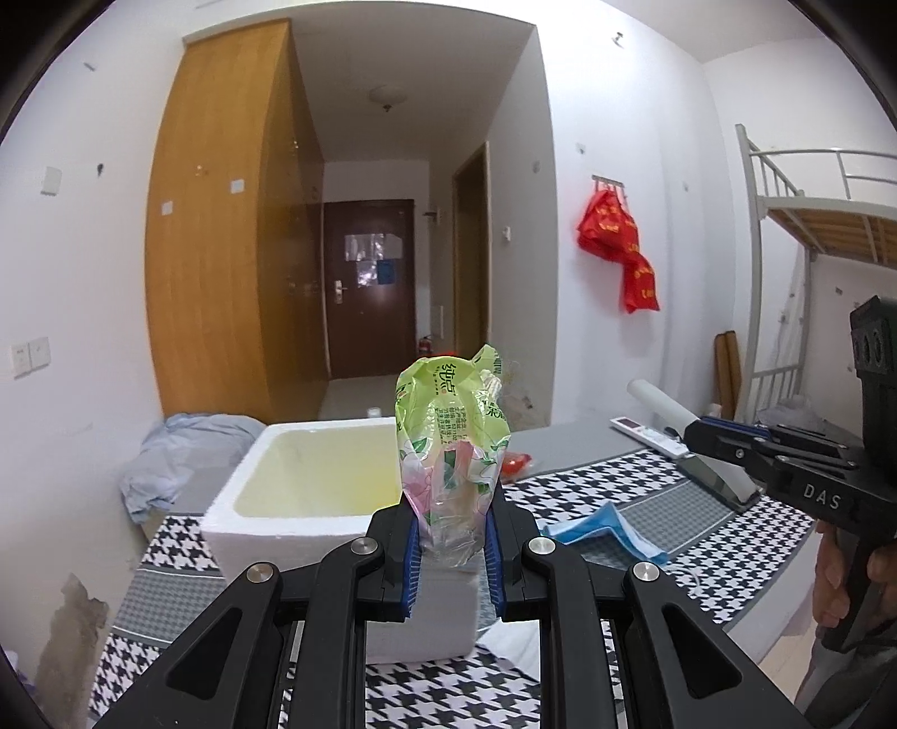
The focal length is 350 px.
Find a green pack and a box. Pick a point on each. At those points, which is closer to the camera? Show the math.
Green pack: at (451, 442), depth ≈ 10.8 cm
Box: at (314, 507), depth ≈ 33.6 cm
Depths: 10.8 < 33.6
Closer: green pack
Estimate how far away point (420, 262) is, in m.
3.781
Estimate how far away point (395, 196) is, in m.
3.490
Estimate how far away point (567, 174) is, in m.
1.283
